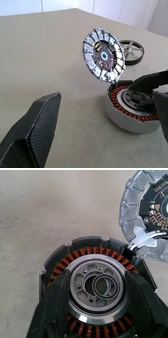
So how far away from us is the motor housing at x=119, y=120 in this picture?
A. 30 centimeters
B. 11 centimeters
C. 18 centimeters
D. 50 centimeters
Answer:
C. 18 centimeters
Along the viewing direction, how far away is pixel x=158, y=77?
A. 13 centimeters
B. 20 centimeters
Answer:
B. 20 centimeters
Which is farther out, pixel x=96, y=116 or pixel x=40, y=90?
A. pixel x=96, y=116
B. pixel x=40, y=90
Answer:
B. pixel x=40, y=90
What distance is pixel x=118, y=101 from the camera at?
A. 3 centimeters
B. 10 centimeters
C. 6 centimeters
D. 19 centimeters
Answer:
D. 19 centimeters
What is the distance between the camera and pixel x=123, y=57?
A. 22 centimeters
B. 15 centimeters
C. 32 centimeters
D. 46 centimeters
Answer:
A. 22 centimeters
